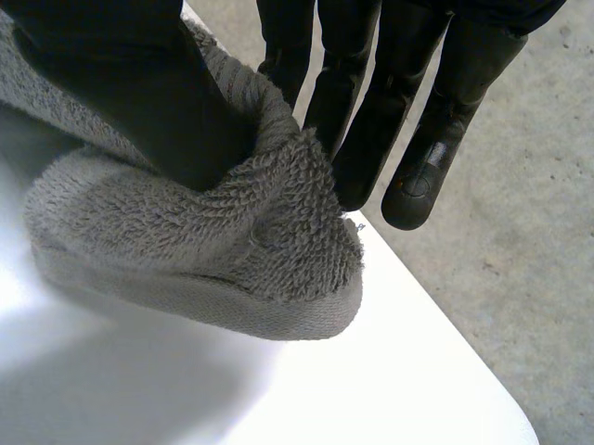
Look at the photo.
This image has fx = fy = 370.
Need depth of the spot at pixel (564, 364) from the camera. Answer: 55.8 centimetres from the camera.
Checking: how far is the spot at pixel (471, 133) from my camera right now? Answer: 58.5 centimetres, roughly.
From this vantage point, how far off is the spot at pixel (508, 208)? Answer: Around 57.3 centimetres.
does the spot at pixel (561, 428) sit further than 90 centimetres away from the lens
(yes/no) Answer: no
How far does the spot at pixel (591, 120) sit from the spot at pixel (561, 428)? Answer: Approximately 47.2 centimetres.
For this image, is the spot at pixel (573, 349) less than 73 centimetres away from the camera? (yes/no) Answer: yes
